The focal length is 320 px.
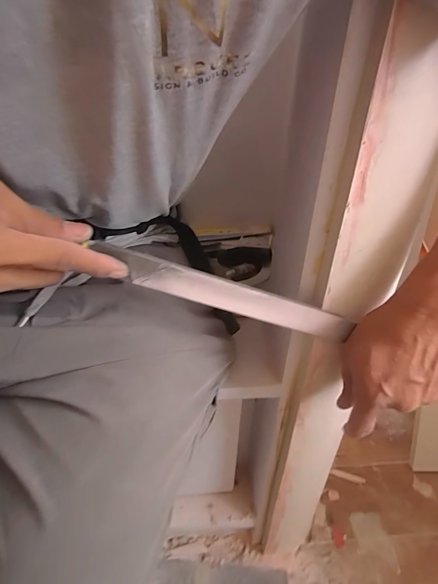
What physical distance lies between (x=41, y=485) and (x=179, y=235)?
31.2cm

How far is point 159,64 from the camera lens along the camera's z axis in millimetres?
189

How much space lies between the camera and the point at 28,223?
22.9cm

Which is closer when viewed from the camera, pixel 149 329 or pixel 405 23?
pixel 405 23

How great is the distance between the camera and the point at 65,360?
27.8cm

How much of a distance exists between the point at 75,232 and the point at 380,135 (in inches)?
9.76

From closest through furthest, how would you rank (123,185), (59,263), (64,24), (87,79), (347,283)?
(64,24), (87,79), (59,263), (123,185), (347,283)

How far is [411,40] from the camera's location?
0.217 m

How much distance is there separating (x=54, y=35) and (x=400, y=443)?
95.3 centimetres

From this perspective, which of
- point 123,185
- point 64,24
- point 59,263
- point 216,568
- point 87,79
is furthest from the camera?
point 216,568

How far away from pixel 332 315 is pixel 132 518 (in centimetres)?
24.5

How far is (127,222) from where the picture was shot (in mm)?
350

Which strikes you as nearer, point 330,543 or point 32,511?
point 32,511

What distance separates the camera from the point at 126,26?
158 mm

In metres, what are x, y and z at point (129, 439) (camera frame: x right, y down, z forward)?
(-0.072, 0.118, 0.259)

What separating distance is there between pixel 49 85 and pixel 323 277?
0.264 metres

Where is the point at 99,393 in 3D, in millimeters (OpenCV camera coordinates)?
(-99, 84, 266)

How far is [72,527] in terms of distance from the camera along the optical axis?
21.1 cm

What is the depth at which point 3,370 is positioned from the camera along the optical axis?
10.25 inches

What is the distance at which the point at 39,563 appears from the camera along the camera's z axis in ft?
0.642

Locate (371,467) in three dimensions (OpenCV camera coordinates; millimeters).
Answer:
(357, 413, 756)

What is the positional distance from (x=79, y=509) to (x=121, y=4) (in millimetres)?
294

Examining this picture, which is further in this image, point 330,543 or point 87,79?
point 330,543
